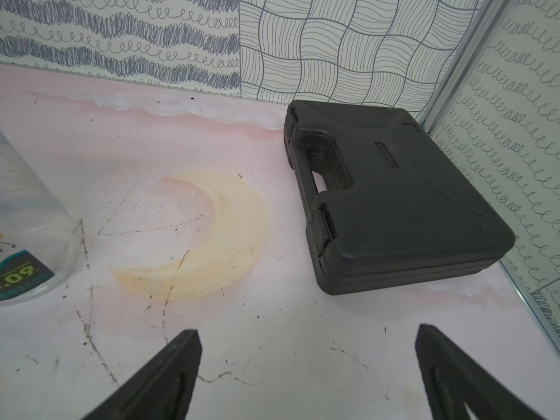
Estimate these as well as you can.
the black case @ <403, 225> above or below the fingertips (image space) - Above.
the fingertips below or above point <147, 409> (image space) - Above.
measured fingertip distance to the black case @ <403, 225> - 0.14 metres.
